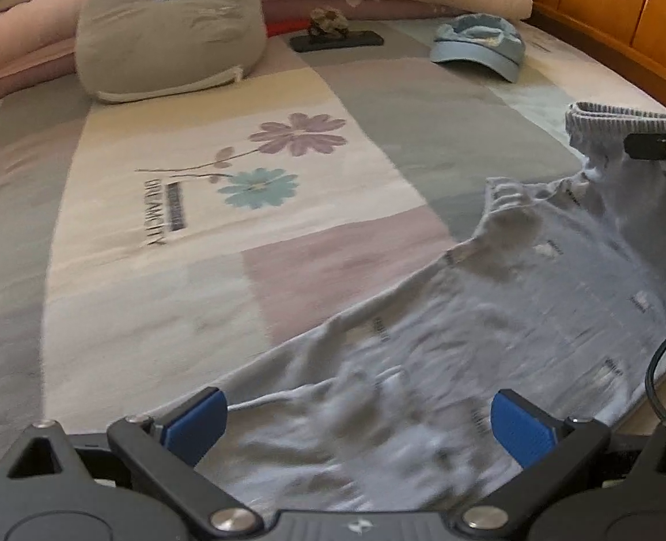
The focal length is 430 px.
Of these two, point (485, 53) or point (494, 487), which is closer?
point (494, 487)

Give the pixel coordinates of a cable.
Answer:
(651, 375)

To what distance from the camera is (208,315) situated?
29.3cm

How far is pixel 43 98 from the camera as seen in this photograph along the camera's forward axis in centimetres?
59.1

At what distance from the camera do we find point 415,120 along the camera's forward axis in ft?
1.613

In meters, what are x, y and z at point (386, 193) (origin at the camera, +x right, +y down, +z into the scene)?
(0.049, -0.072, 0.392)

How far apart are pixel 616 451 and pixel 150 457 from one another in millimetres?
99

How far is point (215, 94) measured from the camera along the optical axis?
547 mm

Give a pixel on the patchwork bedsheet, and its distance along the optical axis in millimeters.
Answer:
(162,260), 329 millimeters

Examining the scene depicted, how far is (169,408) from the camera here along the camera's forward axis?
239mm

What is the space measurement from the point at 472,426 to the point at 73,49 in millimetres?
877

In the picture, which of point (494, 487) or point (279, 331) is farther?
point (279, 331)

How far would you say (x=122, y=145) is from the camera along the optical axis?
0.455m

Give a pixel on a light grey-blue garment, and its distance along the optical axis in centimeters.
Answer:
(537, 307), 29.7 centimeters

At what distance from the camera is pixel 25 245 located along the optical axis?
34.0 cm

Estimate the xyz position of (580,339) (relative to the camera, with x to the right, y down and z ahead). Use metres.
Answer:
(0.182, 0.049, 0.277)

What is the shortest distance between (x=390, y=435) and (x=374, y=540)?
18.9 cm

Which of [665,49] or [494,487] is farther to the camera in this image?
[665,49]

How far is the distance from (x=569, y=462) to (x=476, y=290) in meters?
0.247

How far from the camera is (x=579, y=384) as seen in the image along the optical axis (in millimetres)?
251
